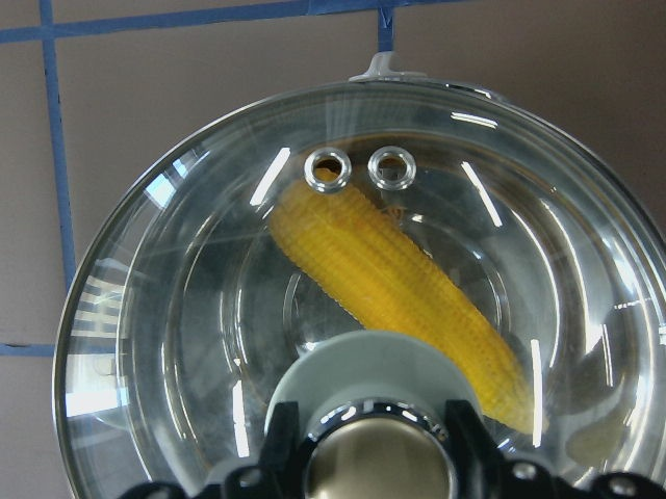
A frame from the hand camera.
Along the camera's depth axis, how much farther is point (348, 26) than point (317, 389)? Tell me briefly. About 16.6 cm.
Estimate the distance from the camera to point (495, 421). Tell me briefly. Depth: 24.1 cm.
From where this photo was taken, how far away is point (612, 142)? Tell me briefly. About 30.0 cm from the camera.
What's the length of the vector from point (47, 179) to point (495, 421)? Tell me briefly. Approximately 34.9 cm.
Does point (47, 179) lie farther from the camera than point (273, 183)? yep
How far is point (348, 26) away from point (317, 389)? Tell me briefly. Around 25.3 cm, point to point.
